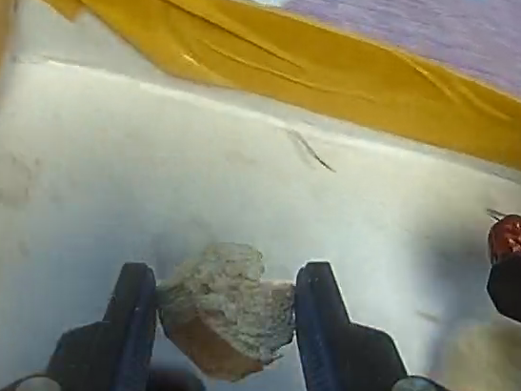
### How much jaw opening does the rough grey-brown chunk at (229,311) require, in cm? Reply in plain English.
The true width of the rough grey-brown chunk at (229,311) is 2.7 centimetres.

### Which is at less depth: the yellow-rimmed tray at (309,52) or the rough grey-brown chunk at (229,311)? Reply in plain English.
Comparing how far the yellow-rimmed tray at (309,52) and the rough grey-brown chunk at (229,311) are from the camera, the nearer is the rough grey-brown chunk.

